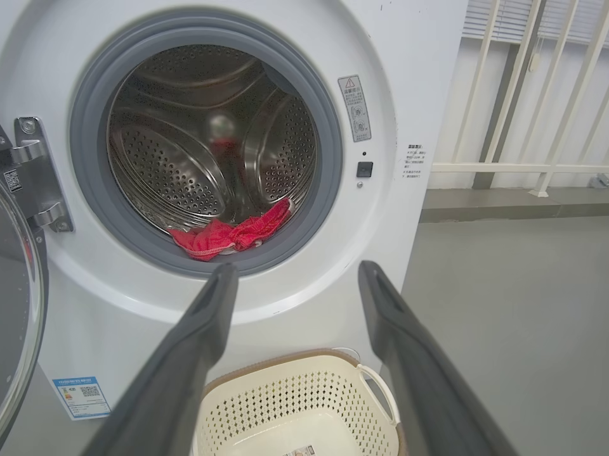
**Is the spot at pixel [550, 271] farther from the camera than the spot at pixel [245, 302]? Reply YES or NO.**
YES

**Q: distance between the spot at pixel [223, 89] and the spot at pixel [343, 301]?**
51.6 centimeters

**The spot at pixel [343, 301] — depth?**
52.5 centimeters

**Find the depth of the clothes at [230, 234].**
50.9 centimeters

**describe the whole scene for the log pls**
A white front-loading washer stands open with a red cloth item at the bottom of its metal drum. A cream perforated basket sits on the grey floor in front of it, and two dark gripper fingers reach in from the bottom of the view. White railings run along the wall on the right.

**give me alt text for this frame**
A gripper in front of an open front-load washing machine with red fabric inside and a laundry basket below.

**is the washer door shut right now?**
No, it's open.

